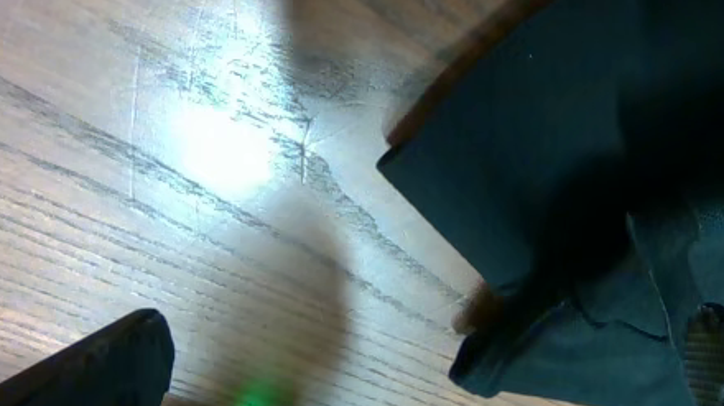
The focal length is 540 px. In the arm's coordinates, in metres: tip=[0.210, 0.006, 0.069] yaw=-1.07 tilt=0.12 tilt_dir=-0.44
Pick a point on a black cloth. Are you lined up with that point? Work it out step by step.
Black cloth: pixel (682, 155)
Spot straight below the gripper: (399, 152)
Offset right in the image: about 0.093 m
Offset up in the image: about -0.001 m
Image right, in the arm's axes = (cos(yaw), sin(yaw)) = (cos(-1.07), sin(-1.07)) = (0.480, -0.877)
Image up, in the arm's axes = (-sin(yaw), cos(yaw)) = (0.877, 0.480)
Move = offset right * image right + offset up * image up = 0.093 * (0.480, -0.877) + (-0.001) * (0.877, 0.480) = (0.044, -0.082) m
New position = tip + move = (0.210, 0.006) + (0.044, -0.082) = (0.254, -0.076) m
Distance to move = sqrt(0.044^2 + (-0.082)^2) = 0.093 m
Lined up (within 0.02 m)? 0.093 >= 0.02, so no
